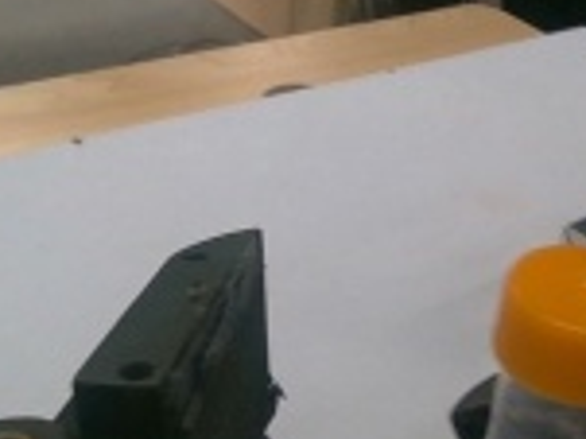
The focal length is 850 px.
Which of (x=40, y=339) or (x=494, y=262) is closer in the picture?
(x=40, y=339)

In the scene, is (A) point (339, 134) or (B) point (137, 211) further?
(A) point (339, 134)

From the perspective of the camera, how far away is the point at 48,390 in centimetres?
28.8

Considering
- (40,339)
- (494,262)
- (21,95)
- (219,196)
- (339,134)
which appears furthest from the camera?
(21,95)

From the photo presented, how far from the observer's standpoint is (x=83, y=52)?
2065 millimetres

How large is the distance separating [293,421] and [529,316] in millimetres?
191

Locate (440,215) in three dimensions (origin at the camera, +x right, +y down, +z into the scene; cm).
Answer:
(7.0, -0.2, 39.6)

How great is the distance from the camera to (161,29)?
2206 mm

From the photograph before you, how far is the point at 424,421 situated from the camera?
0.289 m

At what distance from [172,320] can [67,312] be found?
0.799 feet

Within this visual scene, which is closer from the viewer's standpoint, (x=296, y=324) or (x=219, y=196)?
(x=296, y=324)

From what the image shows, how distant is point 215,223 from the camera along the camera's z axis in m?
0.376

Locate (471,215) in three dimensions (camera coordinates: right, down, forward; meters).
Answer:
(0.086, -0.002, 0.398)

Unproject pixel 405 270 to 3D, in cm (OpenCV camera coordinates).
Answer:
(4.9, 2.2, 35.9)

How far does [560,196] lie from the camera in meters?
0.421

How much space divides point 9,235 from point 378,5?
1.679 m

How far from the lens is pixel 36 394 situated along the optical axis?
0.286 m

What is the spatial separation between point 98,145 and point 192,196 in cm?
5.9

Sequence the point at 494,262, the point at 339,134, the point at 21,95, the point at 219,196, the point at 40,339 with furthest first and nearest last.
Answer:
the point at 21,95 > the point at 339,134 > the point at 219,196 > the point at 494,262 > the point at 40,339

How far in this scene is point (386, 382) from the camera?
0.303 metres

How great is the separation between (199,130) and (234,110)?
3.0cm

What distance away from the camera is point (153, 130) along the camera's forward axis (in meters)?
0.435

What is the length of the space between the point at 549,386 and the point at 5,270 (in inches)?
10.70
